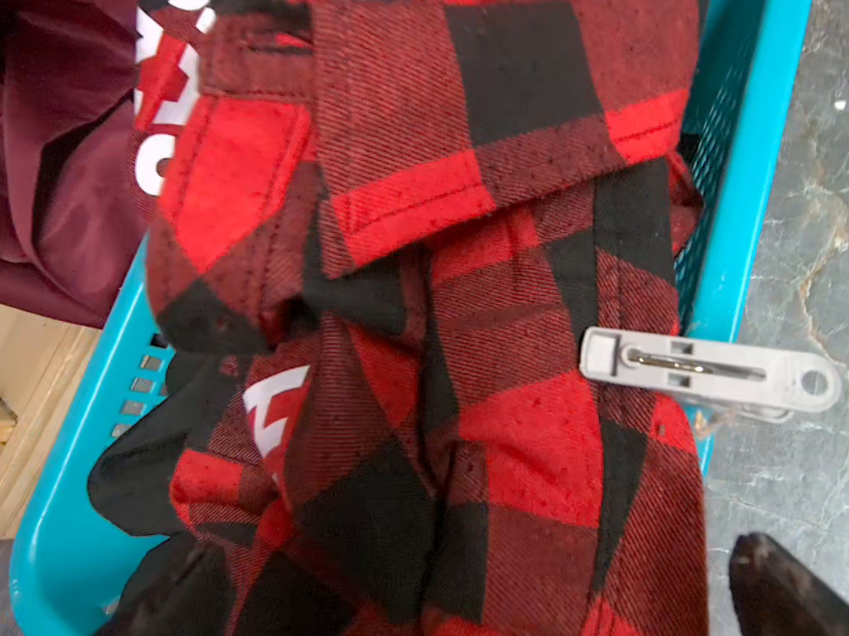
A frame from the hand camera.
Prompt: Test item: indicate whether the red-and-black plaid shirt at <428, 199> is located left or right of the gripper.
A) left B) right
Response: A)

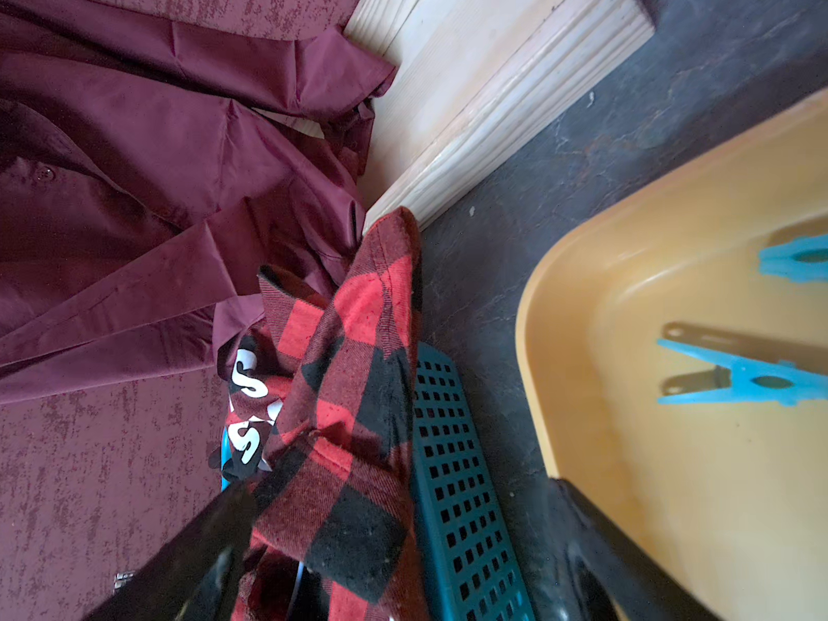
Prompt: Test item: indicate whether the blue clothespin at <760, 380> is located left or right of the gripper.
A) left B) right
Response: B)

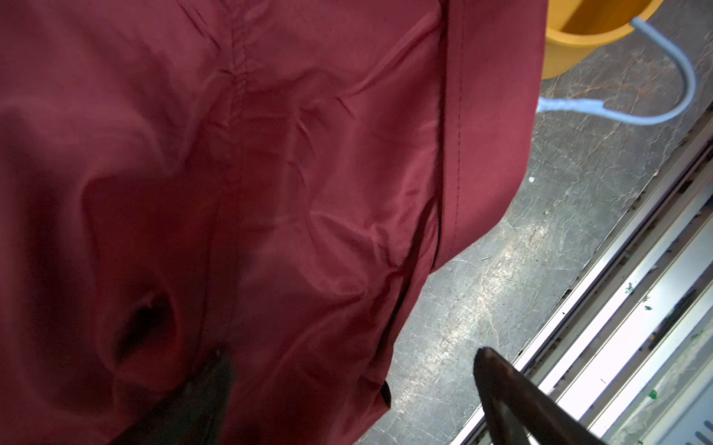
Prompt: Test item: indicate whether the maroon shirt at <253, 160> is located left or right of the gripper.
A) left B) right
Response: A)

